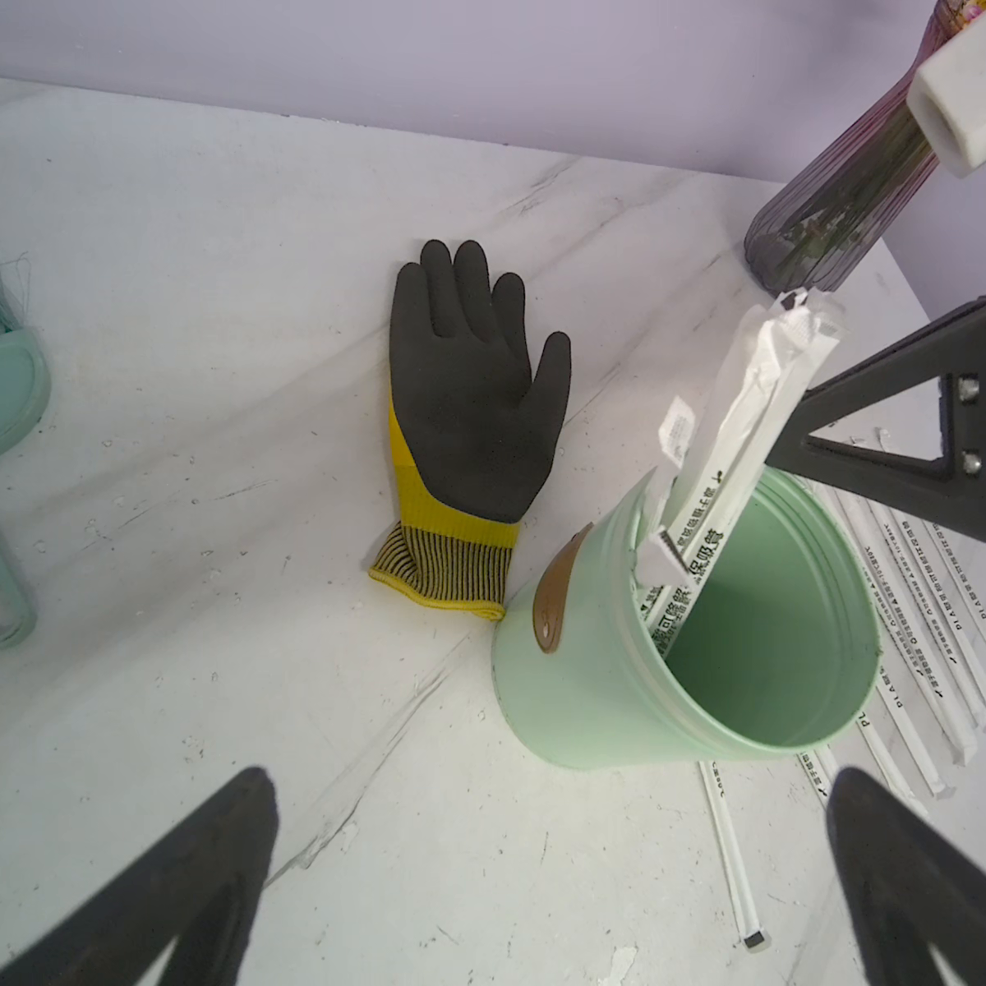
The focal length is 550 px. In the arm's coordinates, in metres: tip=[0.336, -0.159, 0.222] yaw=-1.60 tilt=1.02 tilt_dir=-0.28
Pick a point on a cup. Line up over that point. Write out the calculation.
Cup: pixel (603, 682)
Going straight down, the gripper lands at: (398, 808)
Gap right in the picture: about 0.052 m
Gap up in the picture: about 0.038 m
Picture right, in the arm's axes = (cos(yaw), sin(yaw)) = (cos(-1.60), sin(-1.60)) = (-0.029, -1.000)
Picture up, in the arm's axes = (-sin(yaw), cos(yaw)) = (1.000, -0.029)
Move = gap right * picture right + gap up * picture up = 0.052 * (-0.029, -1.000) + 0.038 * (1.000, -0.029) = (0.036, -0.053) m
New position = tip + move = (0.336, -0.159) + (0.036, -0.053) = (0.372, -0.212) m
Length of the move = sqrt(0.036^2 + (-0.053)^2) = 0.064 m
Lined up already (within 0.02 m)? 0.064 >= 0.02, so no
